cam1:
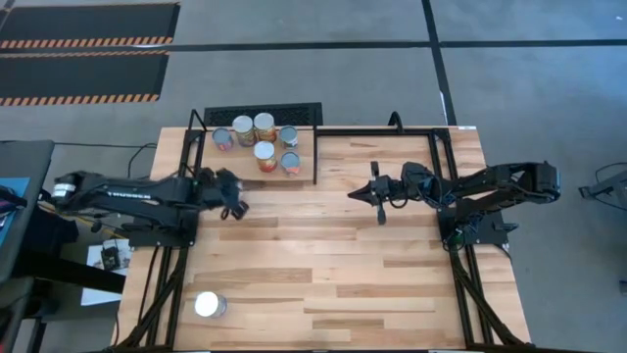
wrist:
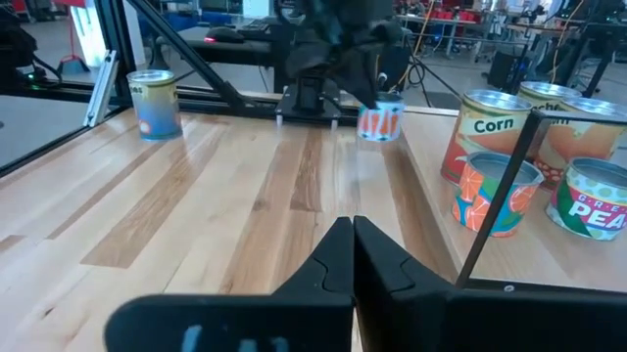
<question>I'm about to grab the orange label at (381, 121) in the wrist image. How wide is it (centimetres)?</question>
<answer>6.0</answer>
